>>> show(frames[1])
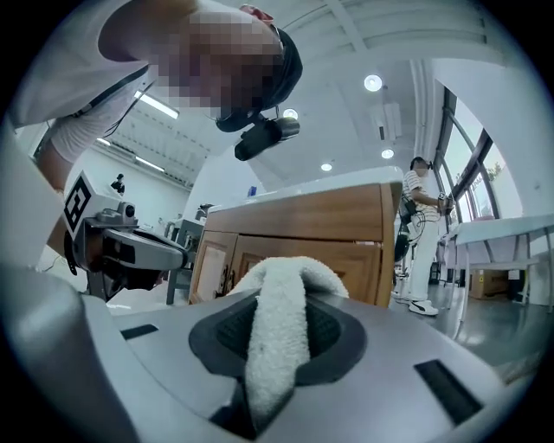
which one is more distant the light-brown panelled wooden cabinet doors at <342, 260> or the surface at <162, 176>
The farther one is the surface at <162, 176>.
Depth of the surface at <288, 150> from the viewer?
About 627 cm.
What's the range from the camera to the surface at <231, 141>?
The surface at <231, 141> sits about 255 cm away.
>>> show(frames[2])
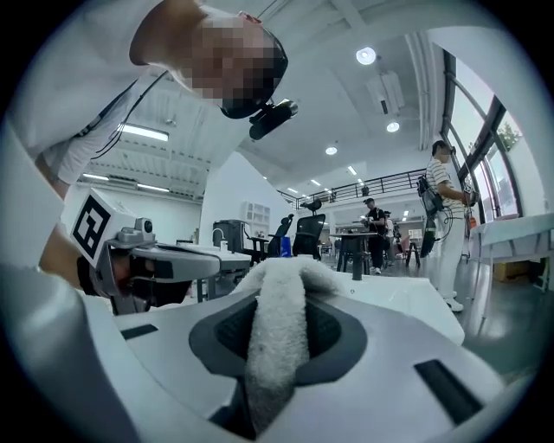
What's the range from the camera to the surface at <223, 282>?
The depth is 143 cm.
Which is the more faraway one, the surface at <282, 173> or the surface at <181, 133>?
The farther one is the surface at <282, 173>.
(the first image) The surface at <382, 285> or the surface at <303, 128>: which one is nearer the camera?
Should be the surface at <382, 285>.
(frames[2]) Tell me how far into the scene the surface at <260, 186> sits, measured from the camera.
478 cm.
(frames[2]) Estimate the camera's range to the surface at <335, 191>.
About 684 cm.
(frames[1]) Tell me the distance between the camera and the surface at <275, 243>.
Depth: 22 cm.
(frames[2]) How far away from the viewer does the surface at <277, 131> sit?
It's roughly 523 cm from the lens.
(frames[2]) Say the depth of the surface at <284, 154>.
It's about 688 cm away.
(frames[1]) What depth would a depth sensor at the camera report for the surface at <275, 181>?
Close to 910 cm.
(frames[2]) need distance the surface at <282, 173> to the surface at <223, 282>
roughly 861 cm
